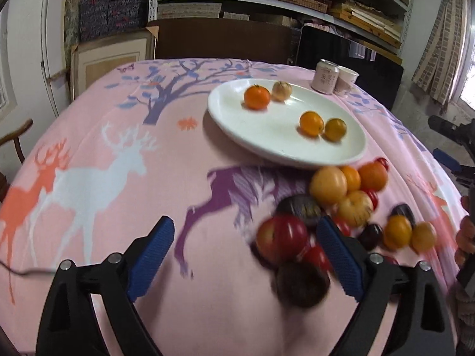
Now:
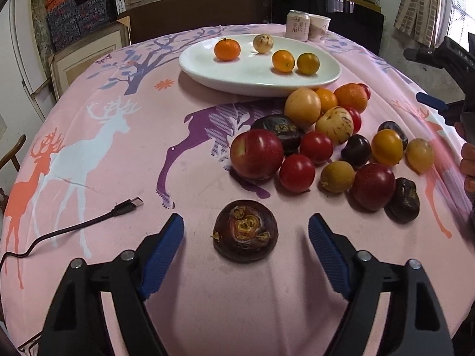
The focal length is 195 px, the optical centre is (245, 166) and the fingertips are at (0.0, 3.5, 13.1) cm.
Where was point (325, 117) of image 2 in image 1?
[349, 202]
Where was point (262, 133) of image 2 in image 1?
[291, 220]
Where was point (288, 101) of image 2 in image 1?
[316, 181]
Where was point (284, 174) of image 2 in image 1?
[306, 262]
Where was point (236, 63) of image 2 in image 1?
[264, 114]
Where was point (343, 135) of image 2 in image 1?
[362, 222]
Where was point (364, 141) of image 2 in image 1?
[378, 229]
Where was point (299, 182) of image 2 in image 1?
[318, 269]
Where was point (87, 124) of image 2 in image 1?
[100, 149]
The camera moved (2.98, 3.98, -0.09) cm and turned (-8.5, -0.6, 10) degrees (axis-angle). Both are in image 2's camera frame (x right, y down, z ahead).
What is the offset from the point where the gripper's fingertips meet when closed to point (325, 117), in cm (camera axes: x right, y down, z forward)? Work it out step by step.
Match in image 1: (349, 202)
Lens distortion: too large to triangulate
Depth by eye ≈ 17.8 cm
Right of the camera ≈ 8.0 cm
Down from the camera ≈ -4.9 cm
Offset = (right, down, depth) − fingertips = (8.0, -4.9, 17.8) − (0.0, 3.5, 13.1) = (8.0, -8.4, 4.7) cm
Is that point where the fingertips would close? no
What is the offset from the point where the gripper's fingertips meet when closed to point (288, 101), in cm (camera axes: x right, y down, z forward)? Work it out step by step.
Match in image 1: (316, 181)
Lens distortion: too large to triangulate
Depth by eye ≈ 19.0 cm
Right of the camera ≈ 4.5 cm
Down from the camera ≈ -6.7 cm
Offset = (right, down, depth) − fingertips = (4.5, -6.7, 19.0) − (0.0, 3.5, 13.1) = (4.5, -10.2, 5.9) cm
Is that point where the fingertips would close? no
